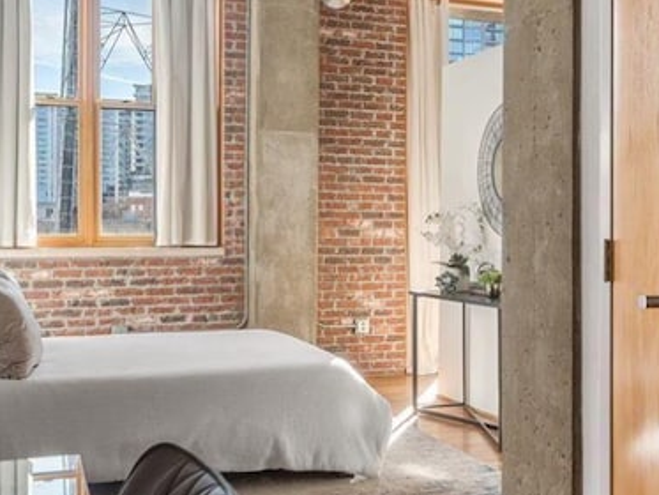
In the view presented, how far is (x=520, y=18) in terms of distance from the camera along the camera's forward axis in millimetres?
3166

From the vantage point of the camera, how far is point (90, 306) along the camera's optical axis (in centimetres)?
656

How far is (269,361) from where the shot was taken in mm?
4407

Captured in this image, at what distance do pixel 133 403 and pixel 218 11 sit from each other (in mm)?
3714

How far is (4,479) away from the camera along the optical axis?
2.02m

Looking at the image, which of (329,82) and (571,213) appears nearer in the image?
(571,213)

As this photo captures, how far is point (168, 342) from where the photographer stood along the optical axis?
5.16 meters

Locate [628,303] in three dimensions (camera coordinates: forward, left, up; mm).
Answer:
(2318, -779, -145)

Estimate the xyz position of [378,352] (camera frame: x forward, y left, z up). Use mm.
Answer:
(7352, -405, -856)

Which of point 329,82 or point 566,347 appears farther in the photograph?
point 329,82

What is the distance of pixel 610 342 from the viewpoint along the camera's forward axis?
2613 mm

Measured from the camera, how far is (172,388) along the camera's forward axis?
4.13 m

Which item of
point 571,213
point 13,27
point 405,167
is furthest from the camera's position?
point 405,167

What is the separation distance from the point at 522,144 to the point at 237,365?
1860 mm

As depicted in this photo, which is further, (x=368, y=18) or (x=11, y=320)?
(x=368, y=18)

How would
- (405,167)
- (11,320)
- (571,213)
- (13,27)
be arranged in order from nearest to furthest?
1. (571,213)
2. (11,320)
3. (13,27)
4. (405,167)

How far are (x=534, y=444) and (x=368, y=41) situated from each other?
483cm

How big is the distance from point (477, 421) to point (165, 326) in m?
2.47

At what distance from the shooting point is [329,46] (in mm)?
7161

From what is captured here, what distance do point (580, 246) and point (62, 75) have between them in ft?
15.6

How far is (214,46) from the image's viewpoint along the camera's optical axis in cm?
677

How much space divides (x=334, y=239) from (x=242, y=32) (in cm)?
175

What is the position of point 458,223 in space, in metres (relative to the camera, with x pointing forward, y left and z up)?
(6.37, -0.92, 0.17)
